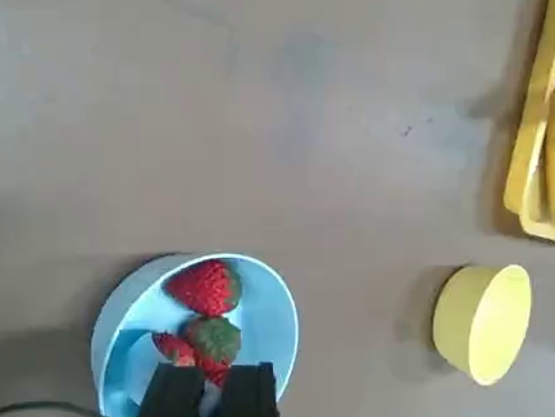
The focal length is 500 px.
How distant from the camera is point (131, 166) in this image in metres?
0.261

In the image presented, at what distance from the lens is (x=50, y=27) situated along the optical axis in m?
0.225

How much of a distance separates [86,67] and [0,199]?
0.075m

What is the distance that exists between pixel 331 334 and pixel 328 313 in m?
0.019

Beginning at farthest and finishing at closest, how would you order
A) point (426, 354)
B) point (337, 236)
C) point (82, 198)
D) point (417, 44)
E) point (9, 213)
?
point (426, 354) > point (417, 44) > point (337, 236) > point (82, 198) > point (9, 213)

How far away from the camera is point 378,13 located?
0.374 metres

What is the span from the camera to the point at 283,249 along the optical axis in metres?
0.343

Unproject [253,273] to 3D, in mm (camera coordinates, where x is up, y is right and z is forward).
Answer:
(-37, -14, 280)

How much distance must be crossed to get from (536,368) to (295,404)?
1.541ft

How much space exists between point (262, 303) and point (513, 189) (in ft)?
1.147

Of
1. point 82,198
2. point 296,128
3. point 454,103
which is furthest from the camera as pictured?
point 454,103

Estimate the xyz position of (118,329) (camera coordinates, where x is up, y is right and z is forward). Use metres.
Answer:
(-0.055, -0.072, 0.219)

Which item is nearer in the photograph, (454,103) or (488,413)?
(454,103)

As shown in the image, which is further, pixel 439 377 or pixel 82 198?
pixel 439 377

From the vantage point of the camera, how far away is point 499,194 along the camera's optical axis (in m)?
0.538

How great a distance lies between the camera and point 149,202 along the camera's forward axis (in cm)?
27.0

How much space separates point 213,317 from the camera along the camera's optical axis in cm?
27.3

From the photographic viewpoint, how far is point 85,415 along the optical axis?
260mm

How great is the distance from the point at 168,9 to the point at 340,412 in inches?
13.10

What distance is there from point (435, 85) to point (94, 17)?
11.63 inches

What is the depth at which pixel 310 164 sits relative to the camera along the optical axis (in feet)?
1.144

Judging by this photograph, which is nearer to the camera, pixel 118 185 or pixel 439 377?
pixel 118 185

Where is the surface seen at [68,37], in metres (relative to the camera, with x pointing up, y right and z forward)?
(0.081, -0.099, 0.232)
